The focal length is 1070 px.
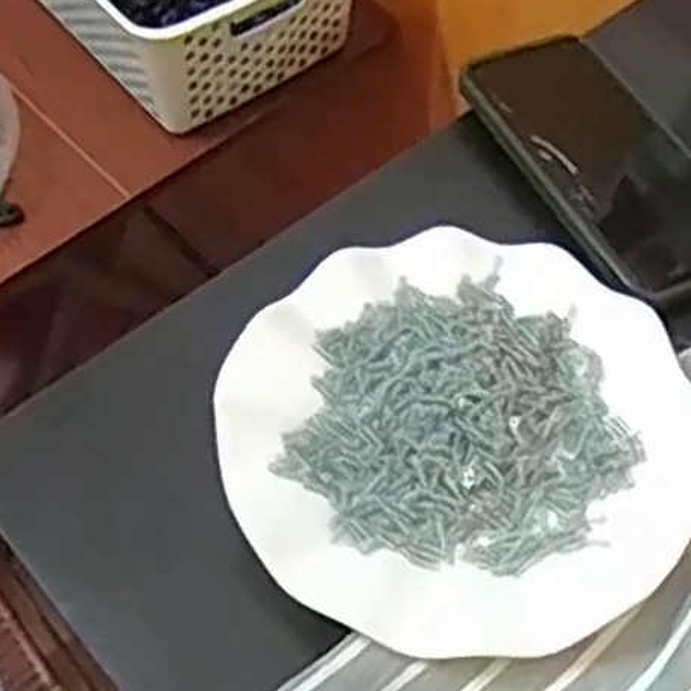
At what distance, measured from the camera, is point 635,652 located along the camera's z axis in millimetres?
387

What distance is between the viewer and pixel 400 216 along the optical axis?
1.666ft

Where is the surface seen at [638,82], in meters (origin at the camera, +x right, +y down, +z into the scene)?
(0.157, -0.141, 0.571)

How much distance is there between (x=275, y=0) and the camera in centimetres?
76.8

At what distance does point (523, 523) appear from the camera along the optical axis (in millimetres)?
407

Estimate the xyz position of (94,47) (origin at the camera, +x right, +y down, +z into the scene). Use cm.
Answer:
(-19.7, -23.4, 84.0)

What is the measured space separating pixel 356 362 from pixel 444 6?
0.492 m

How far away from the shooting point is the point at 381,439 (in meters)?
0.421

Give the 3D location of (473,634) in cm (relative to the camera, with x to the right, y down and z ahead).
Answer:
(4.5, 10.3, 37.9)

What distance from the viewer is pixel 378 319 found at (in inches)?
17.96

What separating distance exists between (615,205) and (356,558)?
336mm

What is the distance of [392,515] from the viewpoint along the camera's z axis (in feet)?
1.330

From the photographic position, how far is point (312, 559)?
39.3cm

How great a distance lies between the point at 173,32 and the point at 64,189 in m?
0.147

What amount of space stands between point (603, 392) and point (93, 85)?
57.8cm

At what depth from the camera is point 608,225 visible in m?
0.634

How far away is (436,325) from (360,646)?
141 mm

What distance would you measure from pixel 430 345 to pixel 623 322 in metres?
0.082
